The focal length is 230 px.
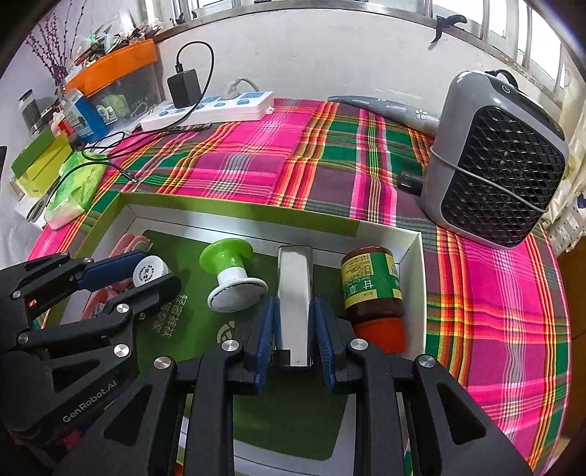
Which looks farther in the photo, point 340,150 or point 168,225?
point 340,150

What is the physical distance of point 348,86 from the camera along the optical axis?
1.288 feet

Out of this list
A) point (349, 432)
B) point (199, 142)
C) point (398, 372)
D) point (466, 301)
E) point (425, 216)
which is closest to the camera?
point (398, 372)

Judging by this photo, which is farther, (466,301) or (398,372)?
(466,301)

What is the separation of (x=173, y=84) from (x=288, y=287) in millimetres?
380

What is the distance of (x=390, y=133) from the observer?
25.8 centimetres

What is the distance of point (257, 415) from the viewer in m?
0.095

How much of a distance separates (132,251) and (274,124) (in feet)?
0.788

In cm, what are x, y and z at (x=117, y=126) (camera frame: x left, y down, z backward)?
(45.0, -31.1, -38.9)

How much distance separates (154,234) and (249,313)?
0.113 m

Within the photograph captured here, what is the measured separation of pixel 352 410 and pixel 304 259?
3.70 inches

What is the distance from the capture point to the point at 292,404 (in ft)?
0.322

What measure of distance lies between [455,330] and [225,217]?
17.4 cm

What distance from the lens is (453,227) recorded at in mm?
142

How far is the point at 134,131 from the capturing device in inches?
13.83

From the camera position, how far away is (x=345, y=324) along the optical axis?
9.1 cm

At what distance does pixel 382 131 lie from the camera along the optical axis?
0.259m

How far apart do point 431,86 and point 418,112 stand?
213mm

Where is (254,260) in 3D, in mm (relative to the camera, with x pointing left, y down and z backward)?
(25, 9, -149)

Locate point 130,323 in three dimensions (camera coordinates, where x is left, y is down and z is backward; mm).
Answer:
(77, 37, -83)

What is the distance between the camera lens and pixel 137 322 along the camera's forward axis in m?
0.092

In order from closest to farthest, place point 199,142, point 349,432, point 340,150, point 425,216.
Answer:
point 349,432 < point 425,216 < point 340,150 < point 199,142

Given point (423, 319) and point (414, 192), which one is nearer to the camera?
point (423, 319)
